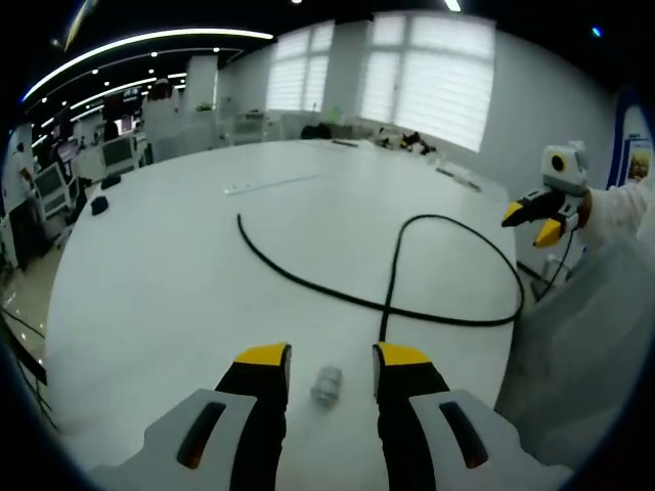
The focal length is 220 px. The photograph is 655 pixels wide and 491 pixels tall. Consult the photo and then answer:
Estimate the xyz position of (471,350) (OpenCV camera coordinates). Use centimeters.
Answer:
(16.5, 12.1, 19.2)

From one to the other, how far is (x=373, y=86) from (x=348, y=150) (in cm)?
184.2

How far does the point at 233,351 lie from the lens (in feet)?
0.559

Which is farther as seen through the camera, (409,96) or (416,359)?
(409,96)

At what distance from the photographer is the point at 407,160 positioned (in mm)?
1159

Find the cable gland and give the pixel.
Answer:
(325, 385)

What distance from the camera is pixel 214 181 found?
0.503 metres

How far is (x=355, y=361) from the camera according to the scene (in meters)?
0.181

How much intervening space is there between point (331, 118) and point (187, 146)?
2168mm

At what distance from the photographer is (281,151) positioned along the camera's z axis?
0.859 meters

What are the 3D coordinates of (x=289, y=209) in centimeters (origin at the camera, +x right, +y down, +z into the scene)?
(-7.9, -7.3, 41.1)

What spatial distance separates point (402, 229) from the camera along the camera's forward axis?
0.395 meters

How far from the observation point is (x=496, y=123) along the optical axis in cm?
138.8

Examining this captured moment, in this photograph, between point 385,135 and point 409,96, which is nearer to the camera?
point 385,135

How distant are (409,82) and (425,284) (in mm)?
2552

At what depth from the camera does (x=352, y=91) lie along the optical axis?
7.508 ft

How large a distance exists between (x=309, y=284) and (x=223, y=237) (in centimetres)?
16.4
